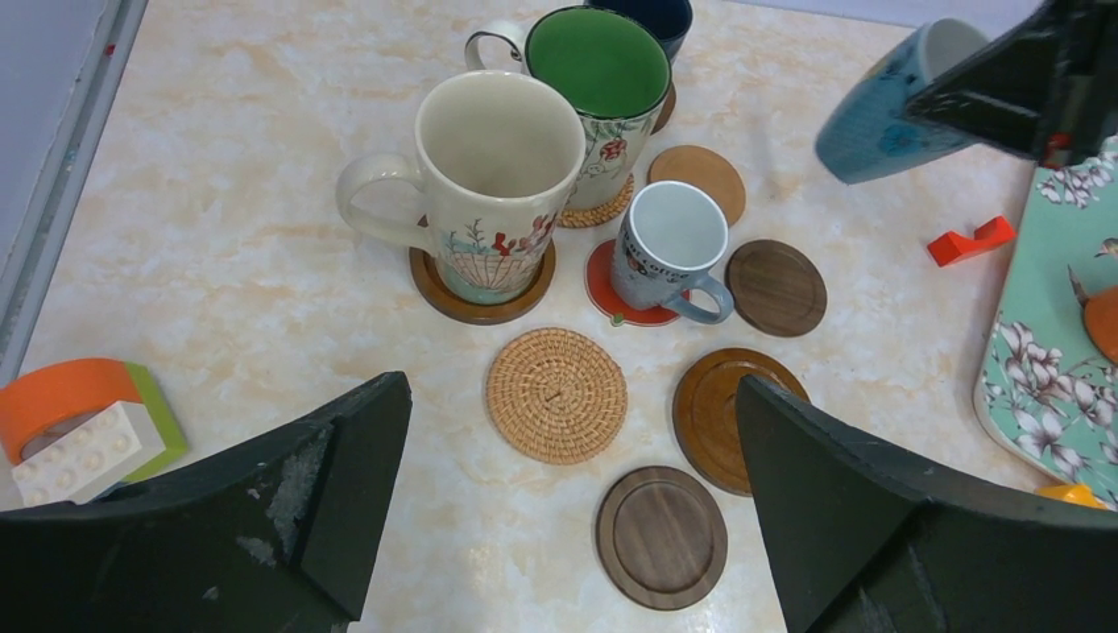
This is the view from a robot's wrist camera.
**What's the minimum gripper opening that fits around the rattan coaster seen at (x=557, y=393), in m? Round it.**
Approximately 0.10 m

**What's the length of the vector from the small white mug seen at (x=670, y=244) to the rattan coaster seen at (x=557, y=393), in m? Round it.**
Approximately 0.13 m

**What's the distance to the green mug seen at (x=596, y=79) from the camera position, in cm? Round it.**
Approximately 43 cm

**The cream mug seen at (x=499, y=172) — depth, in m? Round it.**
Approximately 0.38 m

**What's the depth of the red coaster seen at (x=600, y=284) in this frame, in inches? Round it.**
Approximately 18 in

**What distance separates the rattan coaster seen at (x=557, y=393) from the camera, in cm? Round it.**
Approximately 40 cm

